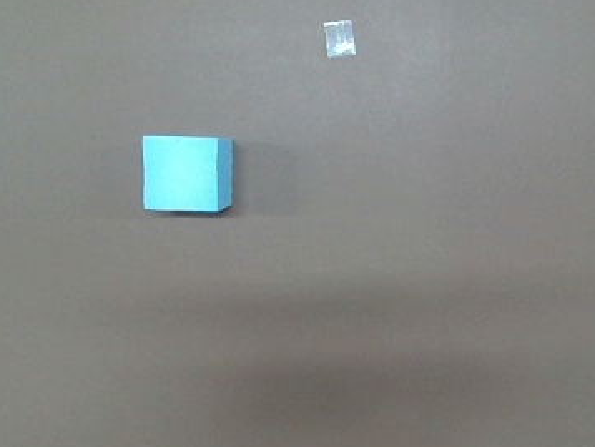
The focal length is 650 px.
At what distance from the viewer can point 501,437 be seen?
59.5 cm

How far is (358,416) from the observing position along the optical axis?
1.992 feet

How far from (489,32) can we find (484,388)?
1.059 ft

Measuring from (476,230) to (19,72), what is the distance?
432 millimetres

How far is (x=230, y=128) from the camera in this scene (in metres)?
0.583

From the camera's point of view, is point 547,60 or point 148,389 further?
point 148,389

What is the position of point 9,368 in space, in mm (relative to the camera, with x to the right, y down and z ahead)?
(-276, 139, 636)

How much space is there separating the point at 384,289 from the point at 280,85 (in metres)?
0.206

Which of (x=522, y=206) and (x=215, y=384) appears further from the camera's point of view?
(x=215, y=384)

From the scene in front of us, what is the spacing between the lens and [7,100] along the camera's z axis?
60.0 cm

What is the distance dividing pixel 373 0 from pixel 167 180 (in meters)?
0.232

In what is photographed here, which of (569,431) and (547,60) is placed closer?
(547,60)

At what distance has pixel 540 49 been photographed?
0.544 metres

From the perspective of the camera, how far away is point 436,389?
0.595 m

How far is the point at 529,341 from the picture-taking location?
58.0 centimetres

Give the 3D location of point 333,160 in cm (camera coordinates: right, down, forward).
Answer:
(3.3, -5.6, 57.6)

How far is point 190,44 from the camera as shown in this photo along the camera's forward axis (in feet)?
1.888

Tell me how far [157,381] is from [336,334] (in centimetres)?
17.8

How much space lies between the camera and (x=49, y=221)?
0.612 meters

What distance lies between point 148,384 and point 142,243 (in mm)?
137

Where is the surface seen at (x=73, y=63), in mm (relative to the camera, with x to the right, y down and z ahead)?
(-197, -141, 589)
